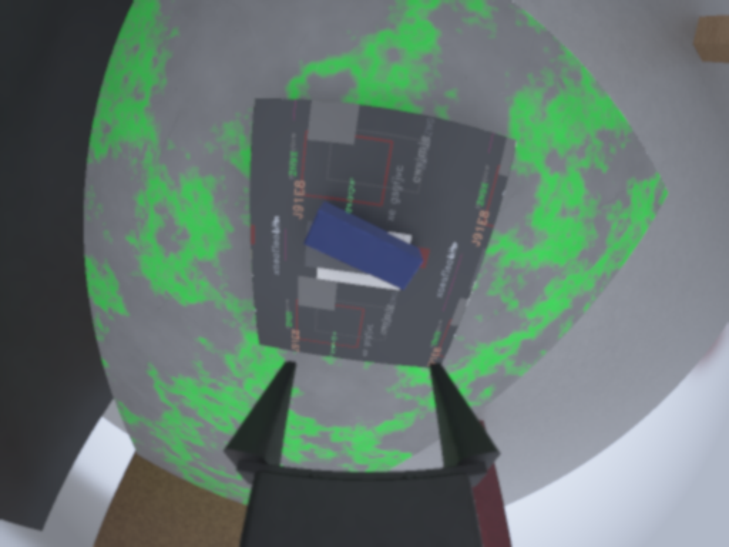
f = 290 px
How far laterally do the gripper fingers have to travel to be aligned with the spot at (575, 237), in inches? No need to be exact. Right: 8 inches
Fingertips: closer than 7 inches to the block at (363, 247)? Yes
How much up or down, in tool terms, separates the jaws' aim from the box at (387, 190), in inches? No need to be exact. Up: 3 inches
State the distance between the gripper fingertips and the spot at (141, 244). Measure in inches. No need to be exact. 10 inches
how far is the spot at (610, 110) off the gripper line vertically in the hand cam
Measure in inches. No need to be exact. Up: 7 inches
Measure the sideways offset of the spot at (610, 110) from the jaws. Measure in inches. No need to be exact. Right: 8 inches
